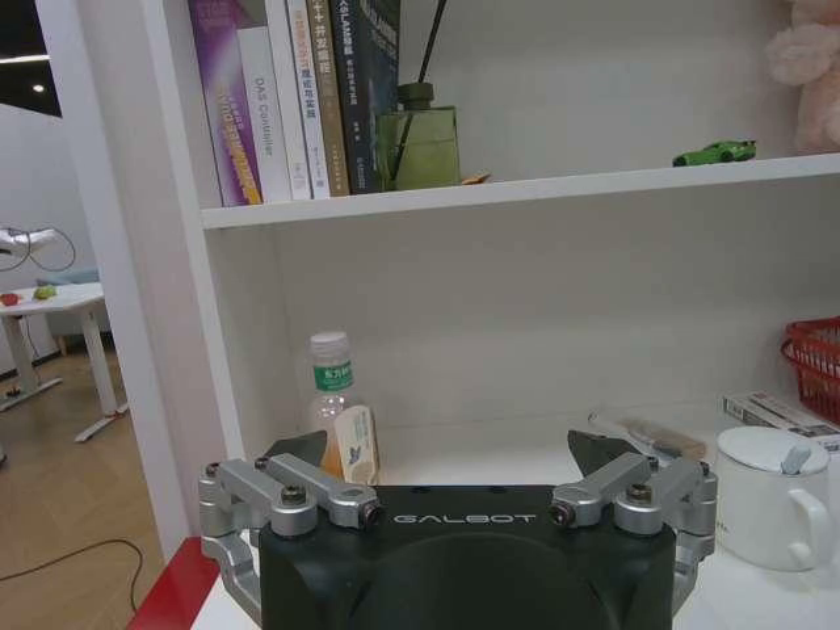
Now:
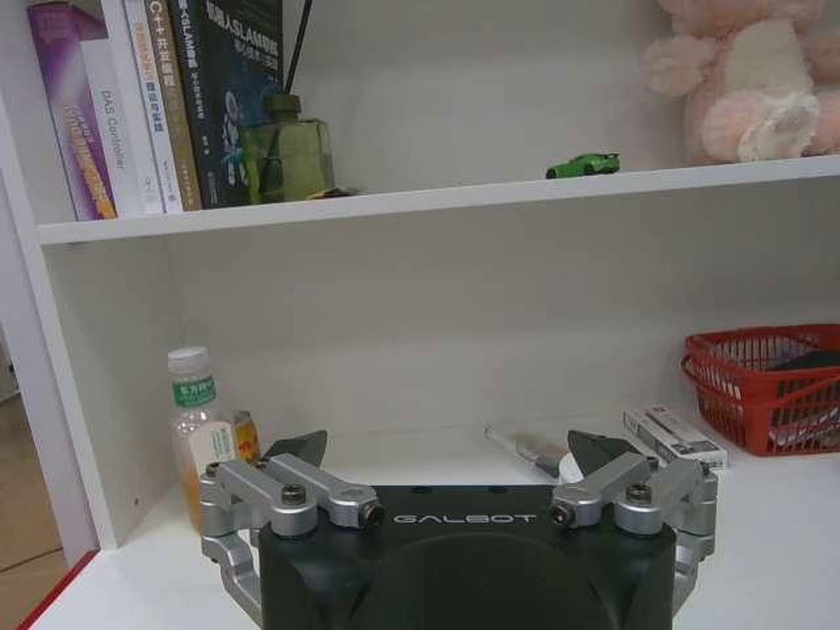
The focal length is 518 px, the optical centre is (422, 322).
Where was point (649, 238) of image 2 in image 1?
[752, 226]
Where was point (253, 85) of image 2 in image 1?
[382, 74]
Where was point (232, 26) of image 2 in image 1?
[371, 16]
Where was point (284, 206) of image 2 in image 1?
[446, 190]
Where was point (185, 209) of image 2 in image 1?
[332, 195]
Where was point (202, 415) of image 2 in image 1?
[341, 399]
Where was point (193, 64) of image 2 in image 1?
[349, 51]
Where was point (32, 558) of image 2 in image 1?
[80, 550]
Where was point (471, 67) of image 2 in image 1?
[584, 57]
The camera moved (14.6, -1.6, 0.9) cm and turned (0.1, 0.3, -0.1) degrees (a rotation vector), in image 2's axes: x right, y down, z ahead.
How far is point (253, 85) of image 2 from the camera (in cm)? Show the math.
Match in image 1: (382, 74)
Lens distortion: small
Corrected for the turn = (382, 74) rotated by (-0.1, -0.3, 0.1) degrees = (380, 75)
Disparity in x = 380 - 253 = 127 px
Pixels from centre = 380 - 422 = -42 px
Depth = (focal length * move right - pixels from centre * move ahead) / disparity = (518 * 14.6 - (-42) * 0.9) / 127 = (7562.8 - (-37.8)) / 127 = 7600.6 / 127 = 59.8 cm
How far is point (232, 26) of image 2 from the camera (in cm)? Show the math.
Match in image 1: (371, 16)
Lens distortion: small
Corrected for the turn = (371, 16) rotated by (-0.1, -0.3, 0.1) degrees = (369, 17)
Disparity in x = 369 - 232 = 137 px
Pixels from centre = 369 - 422 = -53 px
Depth = (focal length * move right - pixels from centre * move ahead) / disparity = (518 * 14.6 - (-53) * 0.9) / 137 = (7562.8 - (-47.7)) / 137 = 7610.5 / 137 = 55.6 cm
